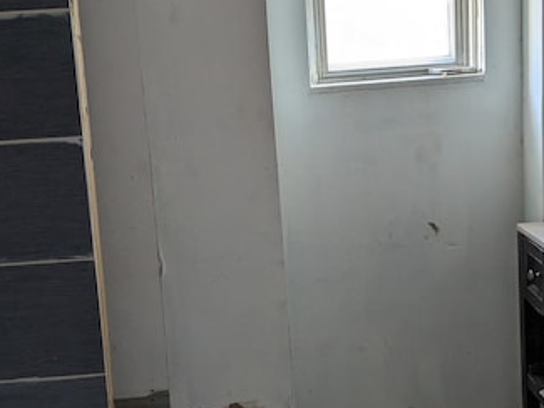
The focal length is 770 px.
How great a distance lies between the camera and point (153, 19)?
2185 mm

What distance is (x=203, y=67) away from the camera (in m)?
2.21

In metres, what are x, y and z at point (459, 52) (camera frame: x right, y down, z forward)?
(0.59, -0.48, 2.43)

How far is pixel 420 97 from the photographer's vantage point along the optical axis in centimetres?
240

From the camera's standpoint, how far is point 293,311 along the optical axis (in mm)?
2522

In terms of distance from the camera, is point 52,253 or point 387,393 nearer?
point 52,253

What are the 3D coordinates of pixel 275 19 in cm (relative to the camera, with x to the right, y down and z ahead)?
(1, -56, 235)

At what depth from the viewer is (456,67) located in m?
2.43

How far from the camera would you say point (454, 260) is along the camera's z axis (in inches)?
98.9

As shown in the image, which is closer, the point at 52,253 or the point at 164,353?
the point at 52,253

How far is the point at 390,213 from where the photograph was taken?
2474 millimetres

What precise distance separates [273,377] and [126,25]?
3.69 ft

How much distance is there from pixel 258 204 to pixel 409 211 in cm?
52

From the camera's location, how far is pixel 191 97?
222 cm

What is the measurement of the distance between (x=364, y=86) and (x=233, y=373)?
0.97 m

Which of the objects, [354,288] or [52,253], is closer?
[52,253]

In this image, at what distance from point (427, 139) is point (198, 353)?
0.97 m

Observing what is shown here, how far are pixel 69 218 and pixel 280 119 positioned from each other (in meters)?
0.79

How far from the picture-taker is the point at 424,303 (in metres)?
2.54

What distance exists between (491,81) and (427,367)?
0.96 metres

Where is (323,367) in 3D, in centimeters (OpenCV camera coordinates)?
(17, 54, 256)
